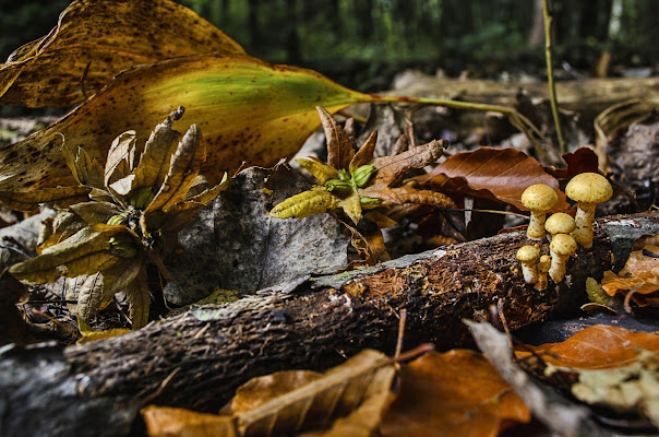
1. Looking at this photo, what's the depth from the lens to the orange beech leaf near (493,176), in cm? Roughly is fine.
20 centimetres
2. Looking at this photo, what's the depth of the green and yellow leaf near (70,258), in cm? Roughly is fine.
16 centimetres
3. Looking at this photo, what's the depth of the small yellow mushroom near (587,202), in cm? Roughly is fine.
17 centimetres
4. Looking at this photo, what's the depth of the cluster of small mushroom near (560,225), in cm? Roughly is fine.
16 centimetres
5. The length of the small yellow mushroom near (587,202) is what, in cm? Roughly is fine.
2 centimetres
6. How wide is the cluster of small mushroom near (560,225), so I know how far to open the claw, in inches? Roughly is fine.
1 inch
